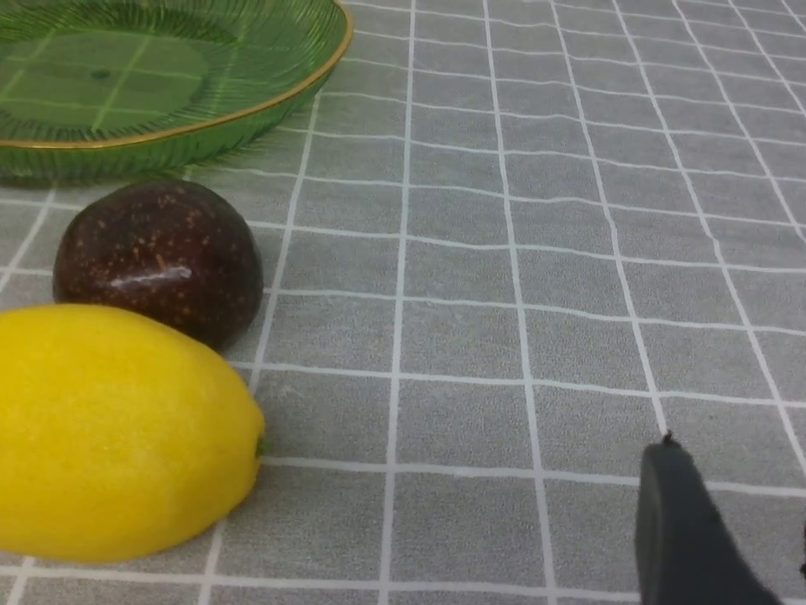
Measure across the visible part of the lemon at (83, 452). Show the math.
Physical size ≈ 6.6 cm
Opposite edges: (83, 305), (83, 562)
Size in the image = 562 − 305 = 257 px
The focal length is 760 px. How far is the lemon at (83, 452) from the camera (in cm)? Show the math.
Distance = focal length × physical size ÷ size in the image = 760 × 6.6 ÷ 257 = 19.5 cm
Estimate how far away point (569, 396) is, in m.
0.279
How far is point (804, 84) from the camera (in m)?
0.494
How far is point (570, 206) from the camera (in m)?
0.364
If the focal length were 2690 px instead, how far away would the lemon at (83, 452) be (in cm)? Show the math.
Distance = focal length × physical size ÷ size in the image = 2690 × 6.6 ÷ 257 = 69.1 cm
